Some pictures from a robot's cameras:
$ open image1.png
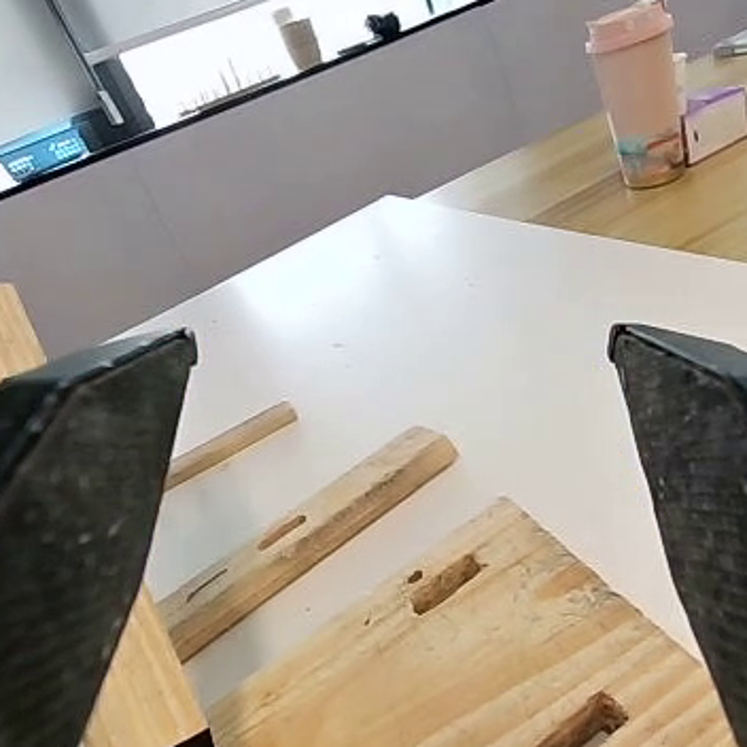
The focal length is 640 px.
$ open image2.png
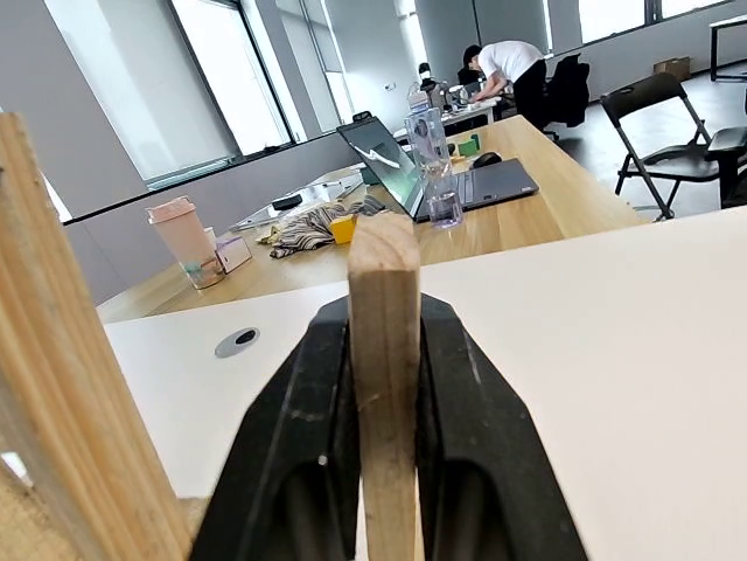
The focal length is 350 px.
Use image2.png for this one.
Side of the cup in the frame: left.
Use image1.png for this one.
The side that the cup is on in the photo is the right.
